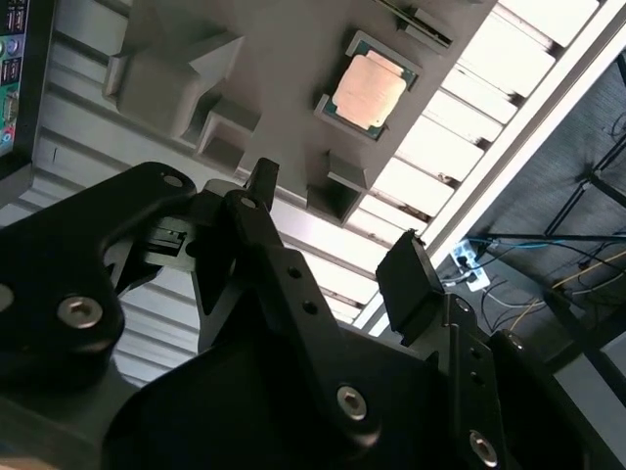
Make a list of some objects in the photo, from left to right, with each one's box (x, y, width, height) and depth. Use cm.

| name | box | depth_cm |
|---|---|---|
| CPU processor chip | [333, 51, 74, 80] | 27.3 |
| white power strip | [450, 240, 41, 52] | 139.2 |
| black metal stand | [484, 255, 142, 151] | 118.6 |

